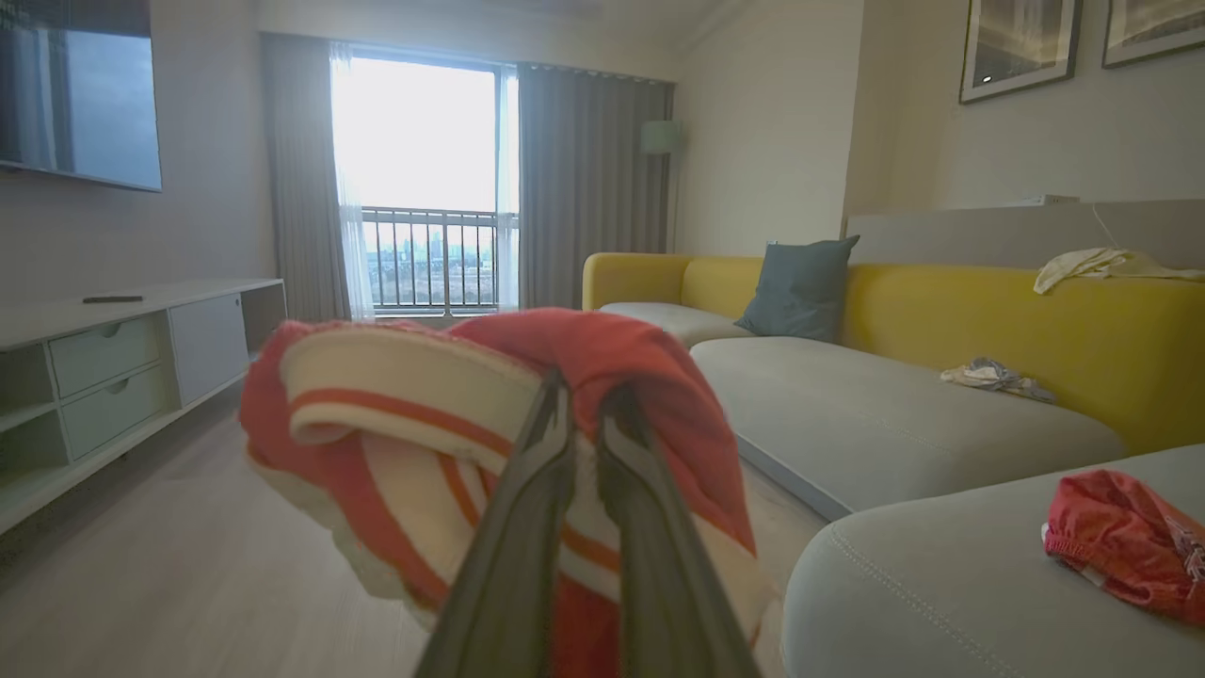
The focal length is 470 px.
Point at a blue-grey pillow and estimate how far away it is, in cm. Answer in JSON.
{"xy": [795, 286], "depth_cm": 184.1}
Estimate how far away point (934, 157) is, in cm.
199.2
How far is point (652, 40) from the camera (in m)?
3.42
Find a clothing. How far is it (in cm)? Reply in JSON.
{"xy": [613, 357], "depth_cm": 9.6}
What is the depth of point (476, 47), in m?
3.06
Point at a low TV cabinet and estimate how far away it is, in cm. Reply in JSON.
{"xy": [121, 357], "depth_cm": 113.4}
